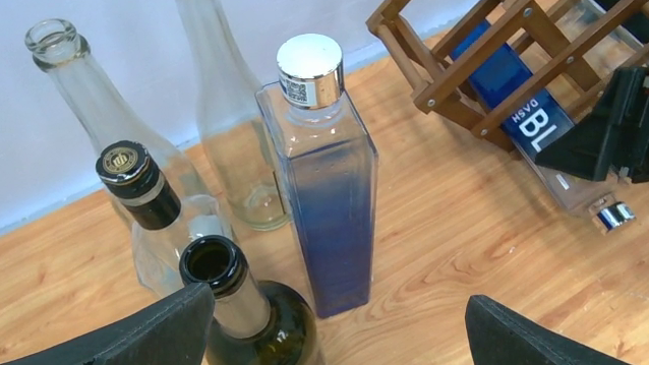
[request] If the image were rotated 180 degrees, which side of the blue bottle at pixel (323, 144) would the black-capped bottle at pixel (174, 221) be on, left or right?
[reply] right
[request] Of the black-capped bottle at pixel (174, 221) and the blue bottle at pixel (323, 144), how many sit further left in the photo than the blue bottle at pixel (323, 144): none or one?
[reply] one
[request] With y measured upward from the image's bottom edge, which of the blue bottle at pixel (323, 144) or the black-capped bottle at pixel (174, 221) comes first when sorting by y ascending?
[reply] the black-capped bottle
